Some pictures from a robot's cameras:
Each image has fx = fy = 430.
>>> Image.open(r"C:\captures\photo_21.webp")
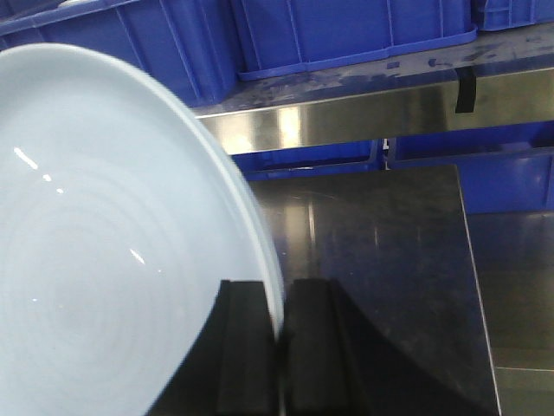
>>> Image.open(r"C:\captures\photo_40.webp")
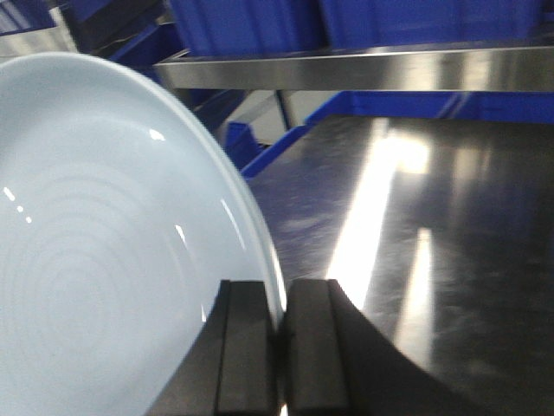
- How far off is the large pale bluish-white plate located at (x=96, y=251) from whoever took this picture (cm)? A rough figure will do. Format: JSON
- {"answer_cm": 16}
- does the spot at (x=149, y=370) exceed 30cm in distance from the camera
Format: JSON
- {"answer": false}
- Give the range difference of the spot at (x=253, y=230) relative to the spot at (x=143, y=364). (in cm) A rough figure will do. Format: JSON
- {"answer_cm": -4}
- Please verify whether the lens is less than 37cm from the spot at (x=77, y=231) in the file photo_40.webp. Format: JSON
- {"answer": true}
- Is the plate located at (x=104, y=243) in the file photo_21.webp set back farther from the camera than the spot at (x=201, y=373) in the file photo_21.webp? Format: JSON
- {"answer": true}
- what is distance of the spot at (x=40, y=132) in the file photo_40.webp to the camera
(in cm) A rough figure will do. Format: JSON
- {"answer_cm": 16}
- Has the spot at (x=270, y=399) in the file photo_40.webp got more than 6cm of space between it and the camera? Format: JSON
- {"answer": true}
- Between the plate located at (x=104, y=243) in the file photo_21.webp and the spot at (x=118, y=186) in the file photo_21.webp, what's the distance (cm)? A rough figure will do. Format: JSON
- {"answer_cm": 2}
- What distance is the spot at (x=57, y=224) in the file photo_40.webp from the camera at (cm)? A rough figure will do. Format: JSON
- {"answer_cm": 16}
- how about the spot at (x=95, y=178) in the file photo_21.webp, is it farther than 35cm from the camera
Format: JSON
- {"answer": false}
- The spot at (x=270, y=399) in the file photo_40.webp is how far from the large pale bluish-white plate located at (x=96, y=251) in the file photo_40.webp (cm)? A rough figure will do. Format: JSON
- {"answer_cm": 11}
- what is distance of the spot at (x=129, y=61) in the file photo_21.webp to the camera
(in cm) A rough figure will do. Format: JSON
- {"answer_cm": 61}
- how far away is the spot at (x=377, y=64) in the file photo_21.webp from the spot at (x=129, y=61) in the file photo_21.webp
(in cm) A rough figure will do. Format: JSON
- {"answer_cm": 35}
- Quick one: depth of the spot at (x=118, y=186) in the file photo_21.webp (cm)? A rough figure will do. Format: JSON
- {"answer_cm": 15}
